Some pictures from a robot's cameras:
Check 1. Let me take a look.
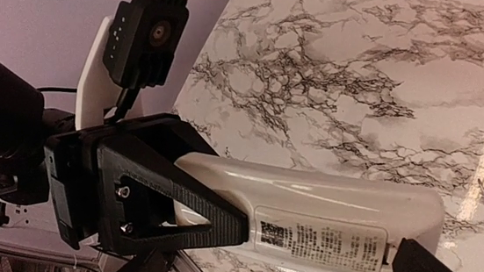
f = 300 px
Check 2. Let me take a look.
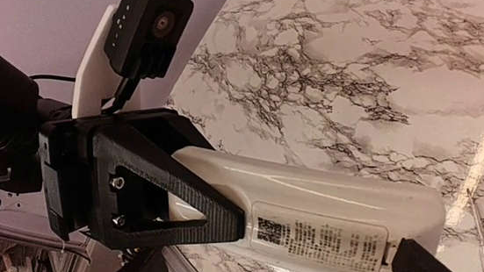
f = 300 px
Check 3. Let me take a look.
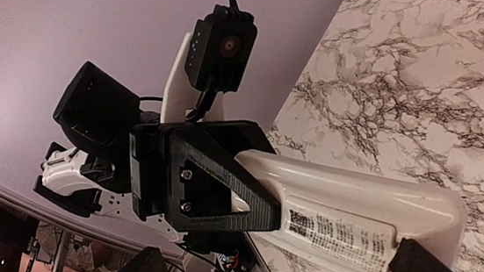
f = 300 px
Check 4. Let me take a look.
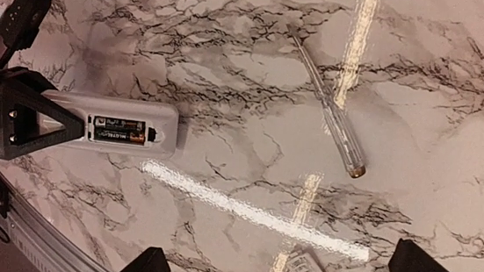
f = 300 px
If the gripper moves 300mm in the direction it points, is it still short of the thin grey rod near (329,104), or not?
no

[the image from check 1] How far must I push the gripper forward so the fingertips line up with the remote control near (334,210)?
Roughly 22mm ahead of the tips.

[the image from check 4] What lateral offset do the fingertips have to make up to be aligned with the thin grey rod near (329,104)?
About 41mm right, I think.

